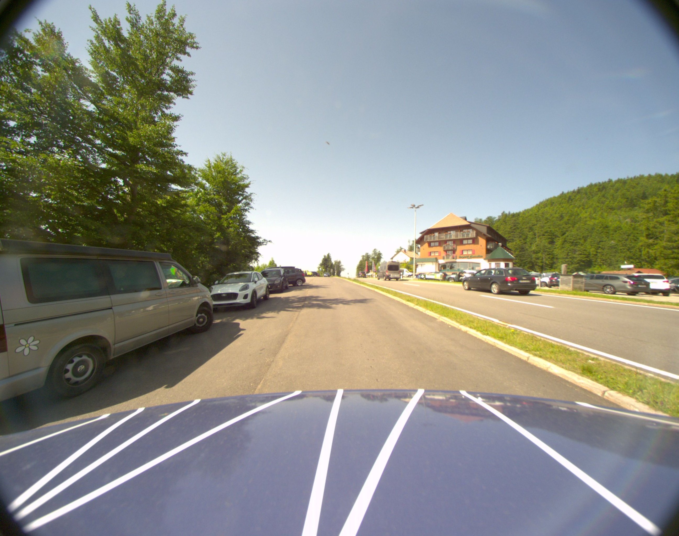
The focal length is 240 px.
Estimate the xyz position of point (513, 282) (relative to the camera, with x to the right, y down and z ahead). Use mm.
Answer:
(8261, 574, 11433)

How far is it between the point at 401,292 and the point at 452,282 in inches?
436

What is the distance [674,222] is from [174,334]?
7024cm

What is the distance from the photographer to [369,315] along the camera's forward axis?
319 inches

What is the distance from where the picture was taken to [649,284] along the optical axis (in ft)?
49.2

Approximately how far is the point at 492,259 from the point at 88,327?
7170 cm

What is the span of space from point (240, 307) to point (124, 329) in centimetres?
514

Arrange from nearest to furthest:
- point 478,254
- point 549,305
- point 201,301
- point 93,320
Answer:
point 93,320 → point 201,301 → point 549,305 → point 478,254

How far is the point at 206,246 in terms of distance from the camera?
15297mm

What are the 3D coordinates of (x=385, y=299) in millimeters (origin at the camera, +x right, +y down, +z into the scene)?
(2209, 1448, 11891)

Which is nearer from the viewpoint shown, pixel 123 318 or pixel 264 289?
pixel 123 318

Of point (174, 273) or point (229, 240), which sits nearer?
point (174, 273)

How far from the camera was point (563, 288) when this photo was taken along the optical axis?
12.8 metres

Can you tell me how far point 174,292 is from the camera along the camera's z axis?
5.44m

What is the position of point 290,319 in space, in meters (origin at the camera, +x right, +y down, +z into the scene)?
(-1.63, 1.59, 7.67)

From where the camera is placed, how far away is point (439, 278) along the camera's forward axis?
88.1 feet

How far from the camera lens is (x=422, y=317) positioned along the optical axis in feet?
25.0

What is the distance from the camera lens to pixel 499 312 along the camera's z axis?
804 cm

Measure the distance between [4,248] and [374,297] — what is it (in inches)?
483

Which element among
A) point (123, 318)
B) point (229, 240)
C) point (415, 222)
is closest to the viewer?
point (123, 318)

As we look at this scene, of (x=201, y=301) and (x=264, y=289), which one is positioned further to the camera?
(x=264, y=289)

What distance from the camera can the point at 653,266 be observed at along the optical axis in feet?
144

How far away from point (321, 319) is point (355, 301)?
412 cm
